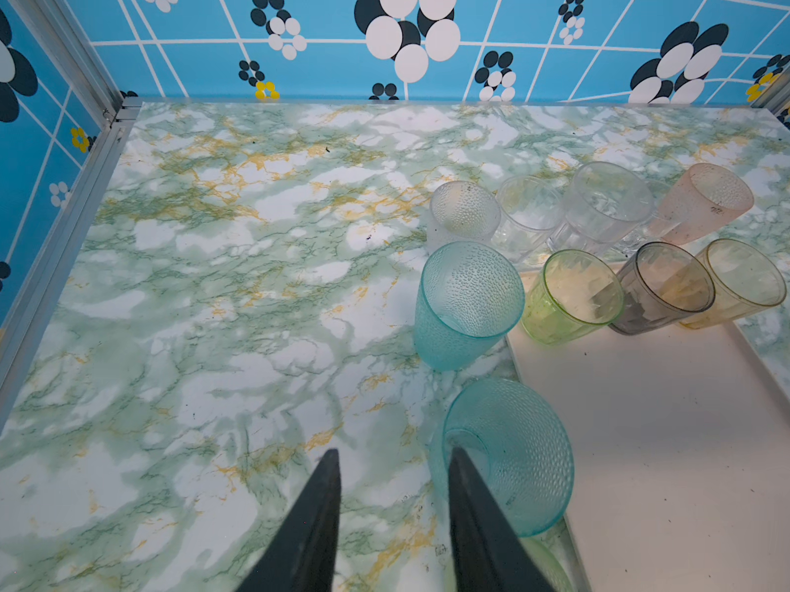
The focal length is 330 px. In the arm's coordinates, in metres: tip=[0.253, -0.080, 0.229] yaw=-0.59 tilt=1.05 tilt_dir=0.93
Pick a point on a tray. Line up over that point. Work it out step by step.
Tray: pixel (667, 435)
Spot straight below the gripper: (365, 492)
Error right in the picture ~ 0.286 m
Error up in the picture ~ 0.042 m
Picture right, in the arm's axes = (cos(yaw), sin(yaw)) = (cos(-0.59), sin(-0.59)) = (0.831, -0.556)
Picture up, in the arm's axes = (-sin(yaw), cos(yaw)) = (0.556, 0.831)
Move = error right * picture right + error up * picture up = 0.286 * (0.831, -0.556) + 0.042 * (0.556, 0.831) = (0.261, -0.124) m
New position = tip + move = (0.253, -0.080) + (0.261, -0.124) = (0.514, -0.204) m
Length of the move = sqrt(0.261**2 + (-0.124)**2) = 0.289 m
Lined up already (within 0.02 m)? 0.289 >= 0.02, so no
